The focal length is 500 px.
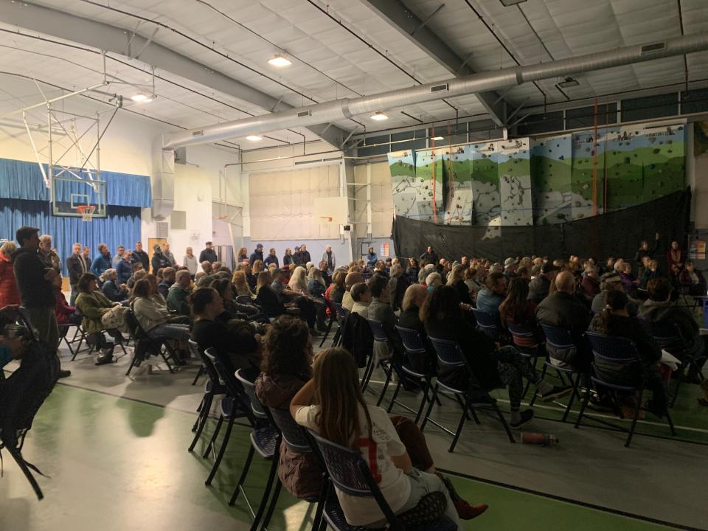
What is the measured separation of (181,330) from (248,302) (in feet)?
5.38

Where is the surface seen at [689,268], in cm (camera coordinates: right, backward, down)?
(692, -1036, 7)

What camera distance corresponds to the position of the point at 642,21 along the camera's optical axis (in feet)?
28.7

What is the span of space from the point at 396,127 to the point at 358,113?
486 cm

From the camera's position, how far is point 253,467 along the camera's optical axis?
3.21 m

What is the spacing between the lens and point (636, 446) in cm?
341

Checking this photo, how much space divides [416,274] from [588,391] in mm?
7863

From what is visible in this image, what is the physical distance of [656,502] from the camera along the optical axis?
2.70 m

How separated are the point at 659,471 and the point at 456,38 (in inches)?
338

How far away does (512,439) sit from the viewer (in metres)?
3.50

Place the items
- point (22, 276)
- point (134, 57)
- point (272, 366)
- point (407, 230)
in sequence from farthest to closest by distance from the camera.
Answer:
point (407, 230), point (134, 57), point (22, 276), point (272, 366)

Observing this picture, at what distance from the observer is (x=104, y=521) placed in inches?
103

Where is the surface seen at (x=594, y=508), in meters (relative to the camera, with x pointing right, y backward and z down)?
(1.26, -2.64, 1.28)

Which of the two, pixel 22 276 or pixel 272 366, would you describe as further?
pixel 22 276

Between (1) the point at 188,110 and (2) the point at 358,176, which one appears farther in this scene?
(2) the point at 358,176

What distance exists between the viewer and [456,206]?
14.6 meters

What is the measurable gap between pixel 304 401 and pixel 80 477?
6.42ft

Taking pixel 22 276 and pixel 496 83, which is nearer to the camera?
pixel 22 276

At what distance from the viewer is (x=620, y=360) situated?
3.48 metres

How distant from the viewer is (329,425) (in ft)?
5.83

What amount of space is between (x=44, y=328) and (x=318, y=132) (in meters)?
12.0

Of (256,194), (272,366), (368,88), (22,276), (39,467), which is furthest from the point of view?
(256,194)

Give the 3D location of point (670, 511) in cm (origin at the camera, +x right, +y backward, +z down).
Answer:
(164, -261, 127)
